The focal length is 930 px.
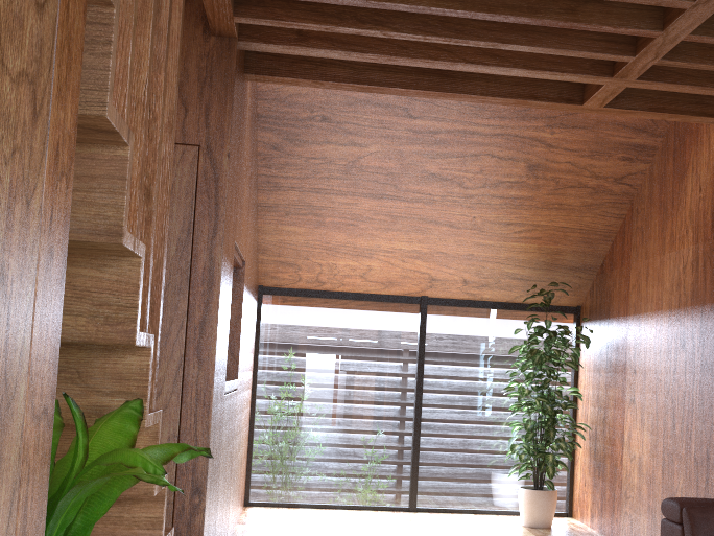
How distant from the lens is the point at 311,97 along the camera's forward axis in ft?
17.2

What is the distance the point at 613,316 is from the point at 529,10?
10.5 feet

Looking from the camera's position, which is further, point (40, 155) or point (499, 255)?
point (499, 255)

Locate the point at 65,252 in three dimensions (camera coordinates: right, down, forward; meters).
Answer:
(-0.40, -0.02, 1.29)

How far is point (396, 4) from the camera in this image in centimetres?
331

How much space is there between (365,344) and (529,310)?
1241 millimetres

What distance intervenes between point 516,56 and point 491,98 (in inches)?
17.9

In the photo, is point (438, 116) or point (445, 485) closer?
point (438, 116)

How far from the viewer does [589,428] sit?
21.0ft

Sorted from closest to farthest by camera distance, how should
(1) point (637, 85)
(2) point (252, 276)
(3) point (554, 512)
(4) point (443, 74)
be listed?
(1) point (637, 85), (4) point (443, 74), (2) point (252, 276), (3) point (554, 512)

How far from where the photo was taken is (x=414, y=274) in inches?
257

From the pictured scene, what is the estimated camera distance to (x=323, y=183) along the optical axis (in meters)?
5.81

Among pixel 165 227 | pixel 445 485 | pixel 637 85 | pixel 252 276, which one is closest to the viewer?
pixel 165 227

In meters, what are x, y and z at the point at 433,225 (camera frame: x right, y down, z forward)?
(0.51, -0.28, 6.10)

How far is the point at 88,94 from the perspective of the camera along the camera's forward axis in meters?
1.51

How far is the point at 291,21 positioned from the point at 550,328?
154 inches

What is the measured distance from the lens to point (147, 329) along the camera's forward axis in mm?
2219

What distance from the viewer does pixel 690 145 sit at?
5.01 m

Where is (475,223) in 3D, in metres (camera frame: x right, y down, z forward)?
(0.78, -0.30, 6.08)

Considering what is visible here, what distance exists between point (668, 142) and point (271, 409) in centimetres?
325

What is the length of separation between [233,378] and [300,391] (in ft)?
5.42

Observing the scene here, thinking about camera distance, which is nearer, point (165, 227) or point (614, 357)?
point (165, 227)

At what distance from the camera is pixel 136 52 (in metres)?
2.05
